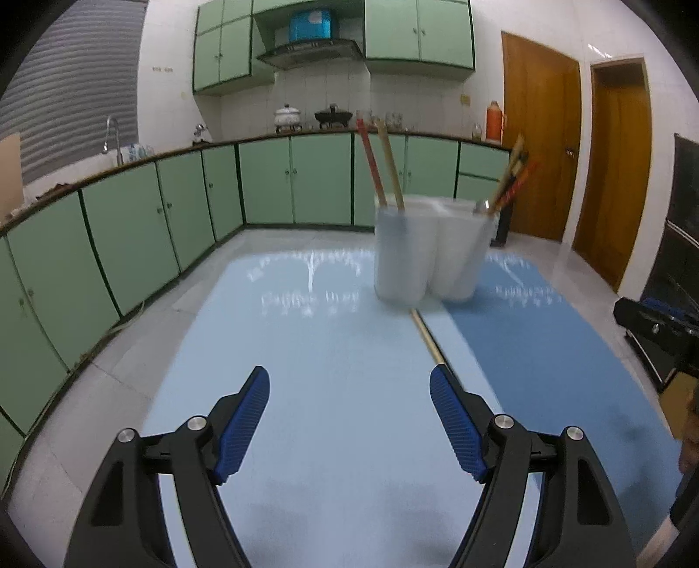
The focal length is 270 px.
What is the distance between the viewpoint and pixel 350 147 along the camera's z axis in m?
1.641

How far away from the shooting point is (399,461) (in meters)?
0.168

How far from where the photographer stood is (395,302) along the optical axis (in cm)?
33.9

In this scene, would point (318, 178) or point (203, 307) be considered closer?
point (203, 307)

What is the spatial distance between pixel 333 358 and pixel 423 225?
0.170m

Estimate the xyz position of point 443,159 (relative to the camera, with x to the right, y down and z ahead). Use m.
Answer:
(0.629, -0.930, 1.562)

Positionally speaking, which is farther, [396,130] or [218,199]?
[218,199]

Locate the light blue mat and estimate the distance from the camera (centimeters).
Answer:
[315, 350], 26.9 centimeters

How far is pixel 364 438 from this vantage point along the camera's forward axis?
186 millimetres

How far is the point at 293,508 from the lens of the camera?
136mm

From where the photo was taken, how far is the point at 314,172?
1786 millimetres

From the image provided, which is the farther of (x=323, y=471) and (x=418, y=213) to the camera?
(x=418, y=213)

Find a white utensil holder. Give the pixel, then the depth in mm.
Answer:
(430, 251), 304 mm

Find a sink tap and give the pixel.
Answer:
[119,157]

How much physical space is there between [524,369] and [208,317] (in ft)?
1.241

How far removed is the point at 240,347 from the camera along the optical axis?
0.879 feet

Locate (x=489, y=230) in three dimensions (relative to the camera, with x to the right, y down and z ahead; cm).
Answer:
(17.0, -8.1, 28.7)

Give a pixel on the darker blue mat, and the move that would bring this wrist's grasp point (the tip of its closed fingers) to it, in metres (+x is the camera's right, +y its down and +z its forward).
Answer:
[538,350], offset (0.224, 0.028, 0.127)

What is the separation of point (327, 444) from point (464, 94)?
8.306 feet

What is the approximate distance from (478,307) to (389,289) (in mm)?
125

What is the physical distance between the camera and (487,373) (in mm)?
237
